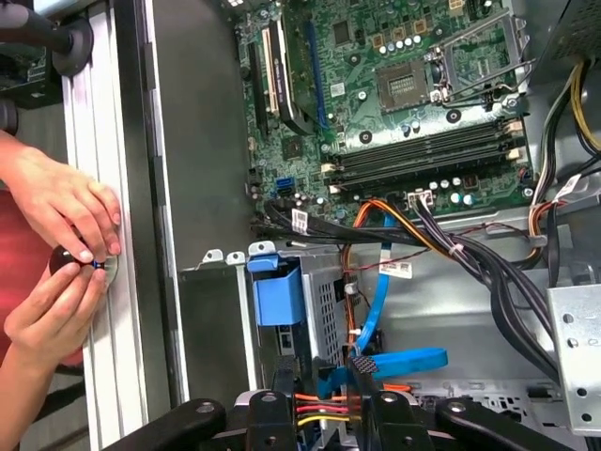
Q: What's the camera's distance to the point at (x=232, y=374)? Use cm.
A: 29.8 cm.
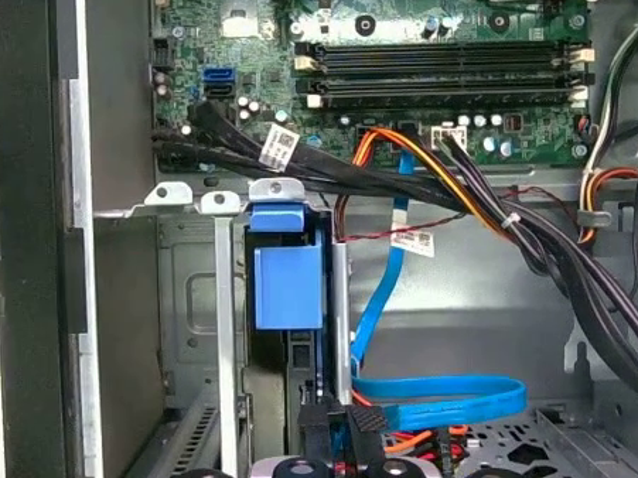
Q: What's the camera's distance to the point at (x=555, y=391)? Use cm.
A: 34.3 cm.
